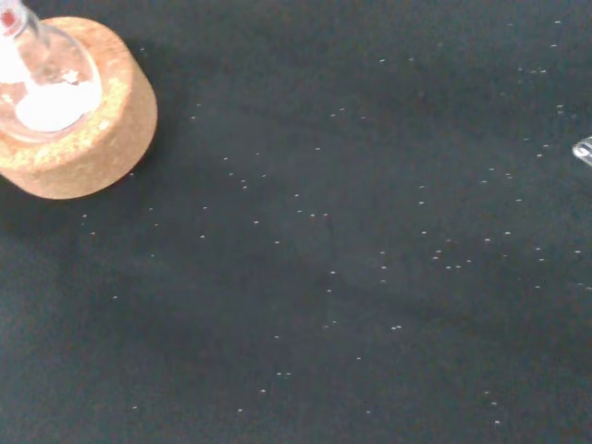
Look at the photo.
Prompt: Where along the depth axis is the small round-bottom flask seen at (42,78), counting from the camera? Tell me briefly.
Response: In camera coordinates, the small round-bottom flask seen at (42,78) has a depth of 22.6 cm.

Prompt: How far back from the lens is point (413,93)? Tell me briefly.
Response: Point (413,93) sits 25.2 cm from the camera.

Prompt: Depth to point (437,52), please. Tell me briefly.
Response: The z-distance from the camera to point (437,52) is 25.9 cm.

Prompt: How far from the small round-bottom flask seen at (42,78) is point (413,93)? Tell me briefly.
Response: The straight-line distance between point (413,93) and the small round-bottom flask seen at (42,78) is 15.5 cm.

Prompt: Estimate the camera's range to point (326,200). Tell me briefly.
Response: The depth of point (326,200) is 23.8 cm.

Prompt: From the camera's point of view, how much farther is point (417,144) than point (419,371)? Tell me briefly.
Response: Taking point (419,371) as the reference, point (417,144) is farther away by 3.4 cm.

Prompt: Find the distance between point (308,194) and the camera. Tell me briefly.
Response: From the viewpoint of this photo, point (308,194) is 24.0 cm away.

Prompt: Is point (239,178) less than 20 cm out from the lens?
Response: no

